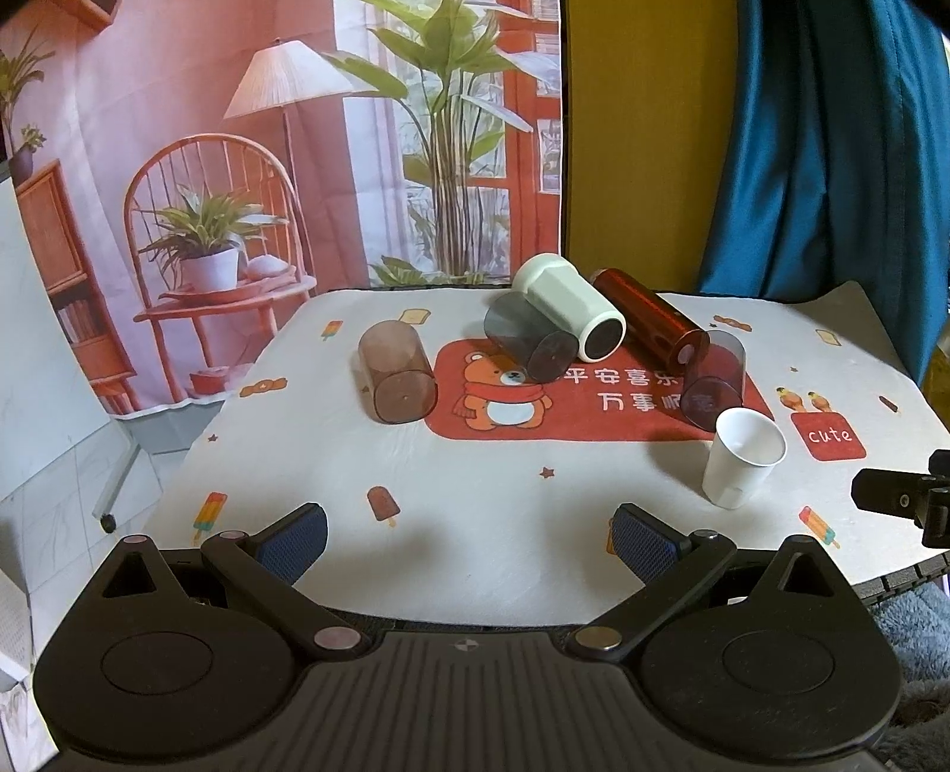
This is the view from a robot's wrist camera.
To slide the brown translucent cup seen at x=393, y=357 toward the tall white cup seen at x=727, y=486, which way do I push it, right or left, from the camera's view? right
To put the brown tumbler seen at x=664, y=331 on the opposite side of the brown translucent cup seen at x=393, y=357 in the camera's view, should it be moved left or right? left
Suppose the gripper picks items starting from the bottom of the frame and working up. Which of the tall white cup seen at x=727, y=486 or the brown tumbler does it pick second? the brown tumbler
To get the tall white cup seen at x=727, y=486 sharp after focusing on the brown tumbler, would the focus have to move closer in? yes
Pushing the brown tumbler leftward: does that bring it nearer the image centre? yes
